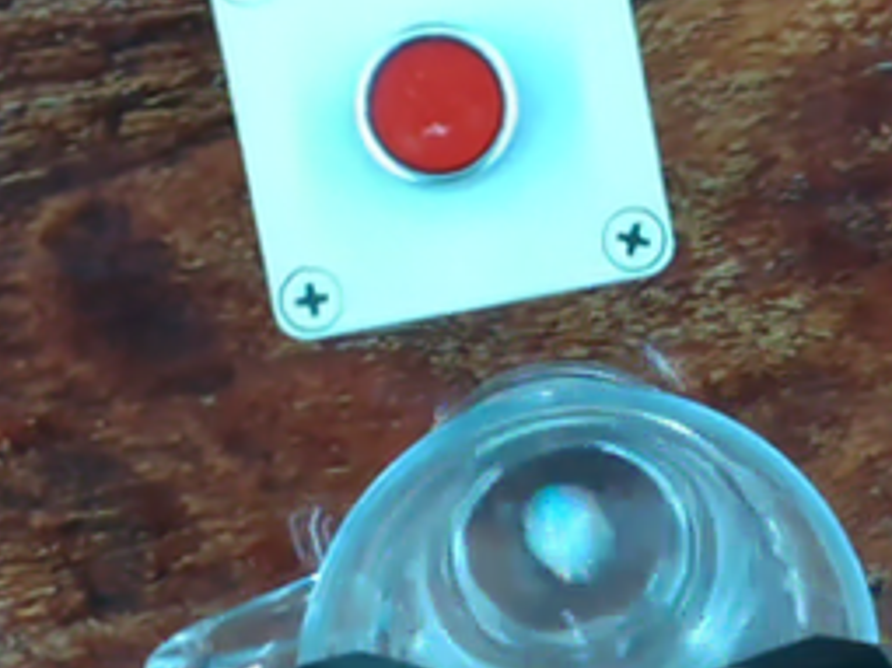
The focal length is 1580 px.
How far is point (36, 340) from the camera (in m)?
0.369
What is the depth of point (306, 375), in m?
0.372
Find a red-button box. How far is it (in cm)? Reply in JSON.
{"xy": [446, 110], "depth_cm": 27.4}
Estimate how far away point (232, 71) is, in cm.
28.5
